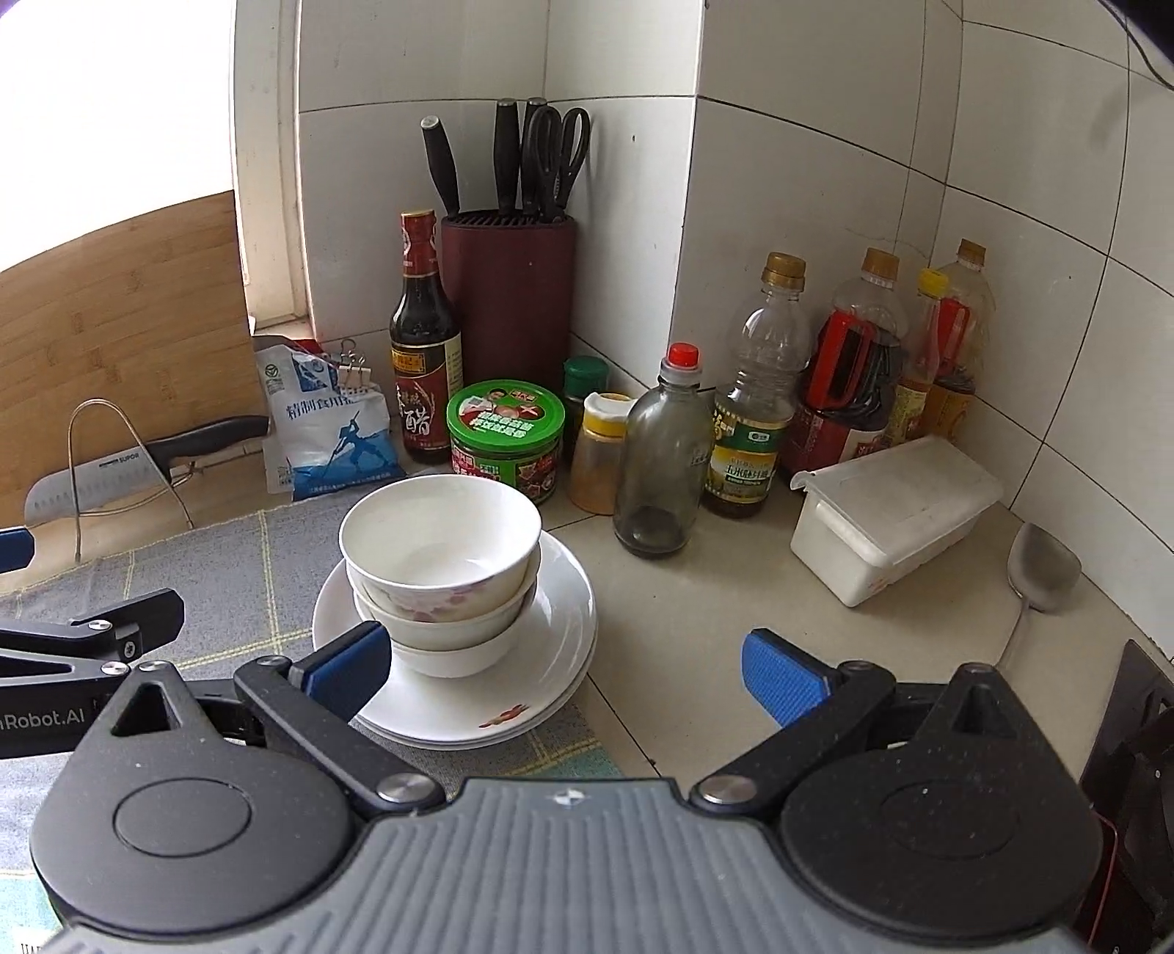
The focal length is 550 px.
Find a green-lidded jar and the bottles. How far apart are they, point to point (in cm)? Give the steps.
Green-lidded jar: at (506, 433), depth ≈ 44.7 cm
Bottles: at (748, 411), depth ≈ 43.4 cm
Difference across the image ≈ 20.2 cm
Depth difference = 44.7 - 43.4 = 1.3 cm
Distance = √(difference across the image² + depth difference²) = √(20.2² + 1.3²) = 20.2 cm
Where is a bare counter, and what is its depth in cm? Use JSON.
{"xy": [704, 609], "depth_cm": 40.6}
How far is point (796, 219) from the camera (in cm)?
39.8
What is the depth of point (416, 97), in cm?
41.3
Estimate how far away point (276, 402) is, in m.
0.47
